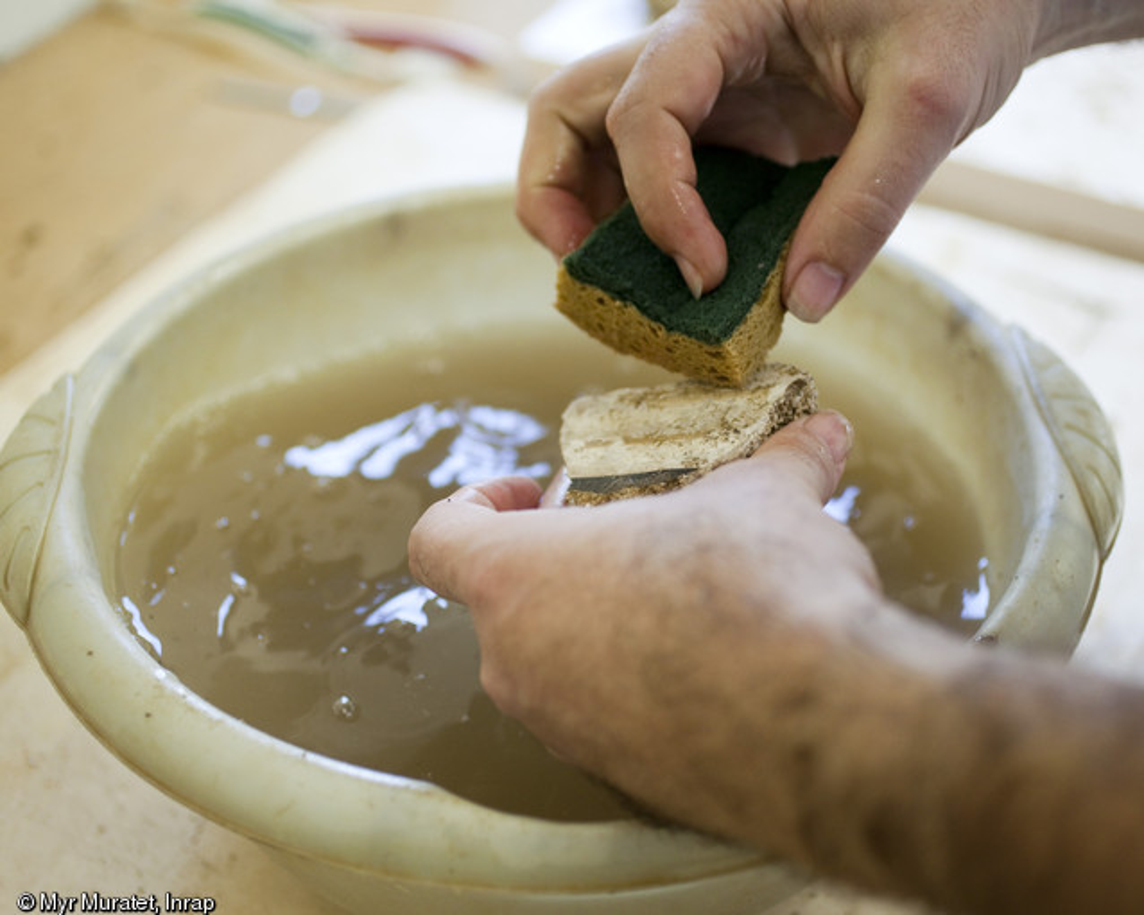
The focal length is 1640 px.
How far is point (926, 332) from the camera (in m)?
0.478
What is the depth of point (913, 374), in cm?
49.0
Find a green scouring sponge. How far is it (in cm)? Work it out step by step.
Position in the image: (657, 287)
Edge pixels: (599, 338), (832, 162)
Apparent span = √((832 − 599)² + (338 − 162)²) = 292 px
Physical span ≈ 7.5 cm
Depth = focal length × physical span / apparent span = 1640 × 7.5 / 292 = 42.1 cm
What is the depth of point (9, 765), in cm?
44.6
